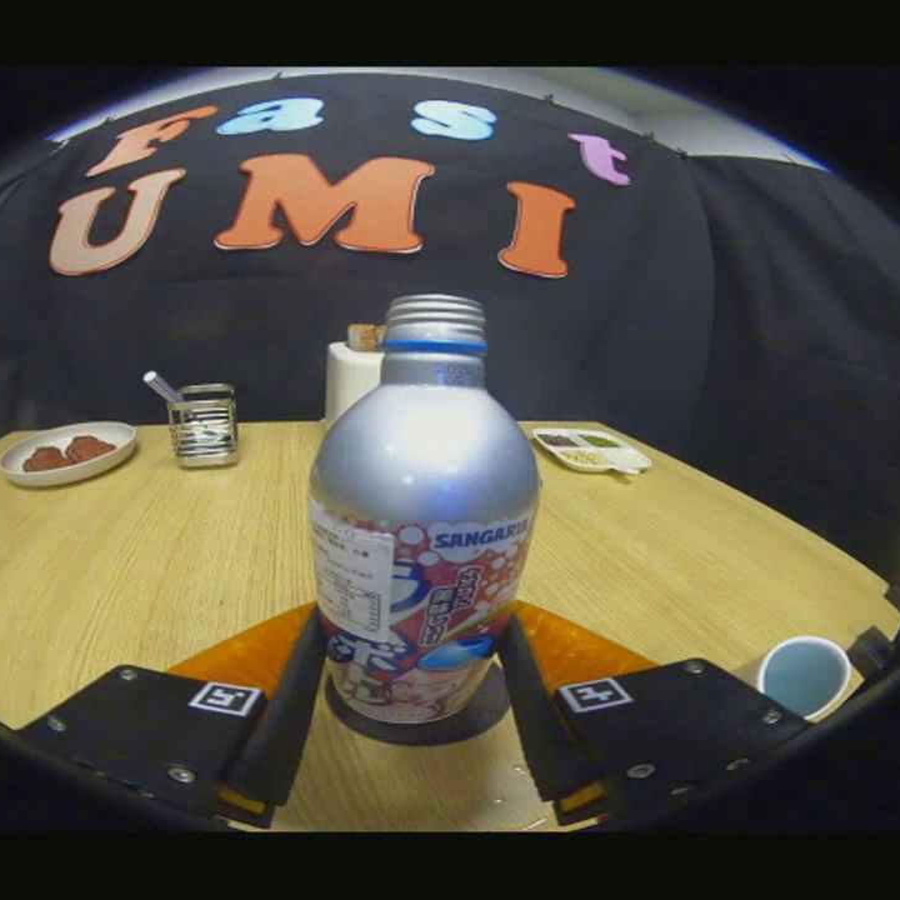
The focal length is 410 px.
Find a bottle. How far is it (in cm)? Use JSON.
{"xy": [423, 473], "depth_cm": 9.4}
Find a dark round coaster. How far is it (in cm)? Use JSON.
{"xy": [413, 739], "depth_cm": 13.8}
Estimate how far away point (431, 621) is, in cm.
10.4
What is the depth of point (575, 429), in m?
0.57
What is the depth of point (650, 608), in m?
0.23
